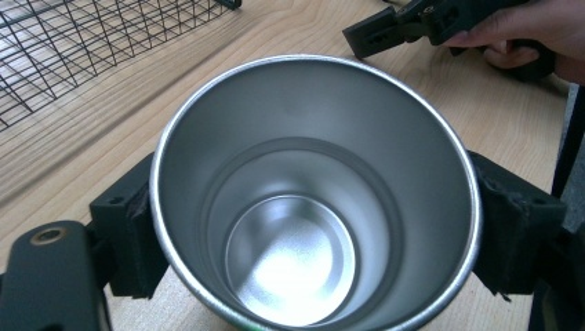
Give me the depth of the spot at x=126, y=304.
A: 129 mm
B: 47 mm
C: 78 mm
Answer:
A: 129 mm
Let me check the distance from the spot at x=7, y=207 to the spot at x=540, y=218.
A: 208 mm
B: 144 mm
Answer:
A: 208 mm
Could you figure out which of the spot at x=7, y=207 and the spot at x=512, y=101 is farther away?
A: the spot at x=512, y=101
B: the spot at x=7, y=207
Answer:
A: the spot at x=512, y=101
